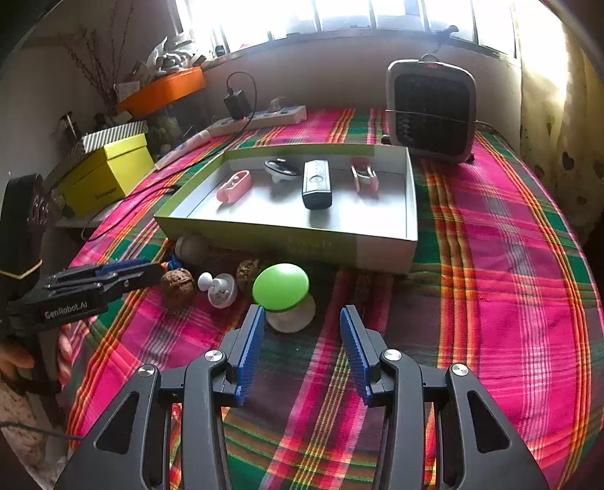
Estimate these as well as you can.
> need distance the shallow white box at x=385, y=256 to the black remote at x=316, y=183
The shallow white box at x=385, y=256 and the black remote at x=316, y=183 are 4 inches apart.
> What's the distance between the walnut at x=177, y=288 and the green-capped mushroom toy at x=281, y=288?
Measured in 3D, the distance from the walnut at x=177, y=288 to the green-capped mushroom toy at x=281, y=288 is 3 inches.
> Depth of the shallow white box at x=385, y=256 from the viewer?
Looking through the camera, the shallow white box at x=385, y=256 is about 6 inches away.
